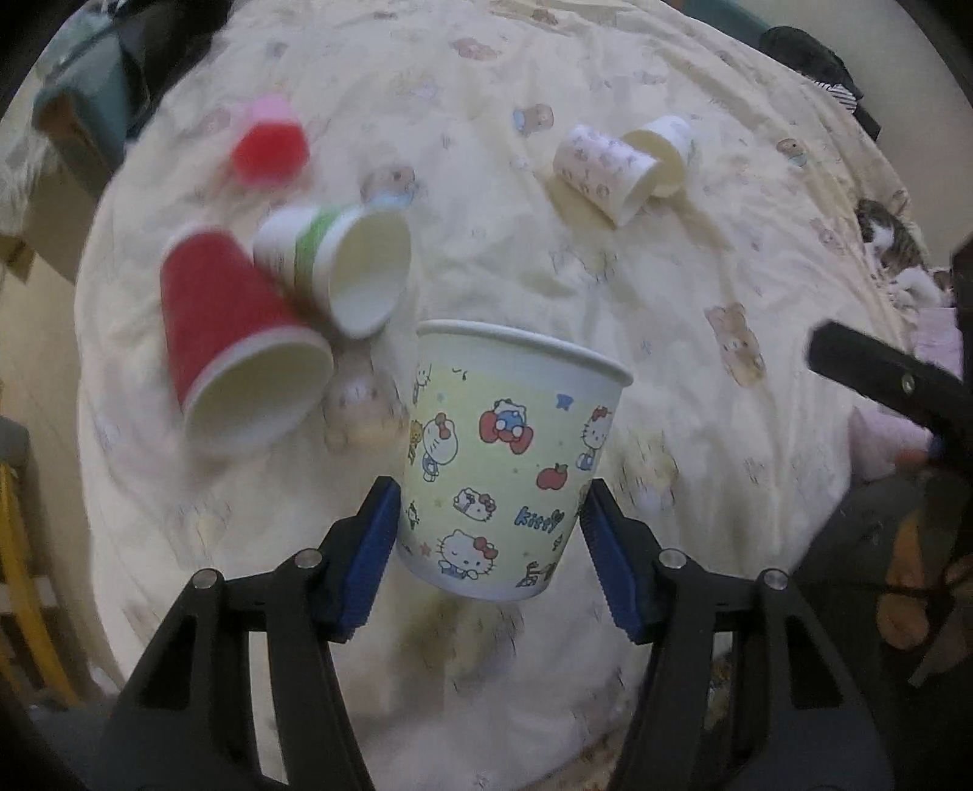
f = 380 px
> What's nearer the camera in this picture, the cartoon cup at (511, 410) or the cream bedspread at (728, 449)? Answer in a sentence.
Depth-wise, of the cartoon cup at (511, 410) and the cream bedspread, the nearer is the cartoon cup.
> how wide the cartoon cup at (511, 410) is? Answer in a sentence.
The width across the cartoon cup at (511, 410) works out to 5.1 cm.
